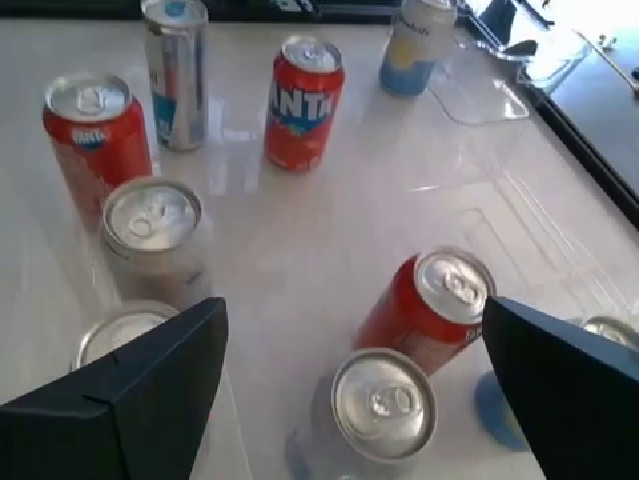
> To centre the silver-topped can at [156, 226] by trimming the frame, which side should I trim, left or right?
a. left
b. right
b.
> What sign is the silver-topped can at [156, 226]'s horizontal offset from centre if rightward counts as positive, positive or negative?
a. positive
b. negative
b.
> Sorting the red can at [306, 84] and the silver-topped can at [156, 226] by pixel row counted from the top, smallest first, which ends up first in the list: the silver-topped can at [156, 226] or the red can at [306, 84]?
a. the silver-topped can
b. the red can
b.
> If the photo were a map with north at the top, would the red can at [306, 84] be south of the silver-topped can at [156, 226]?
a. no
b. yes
a.
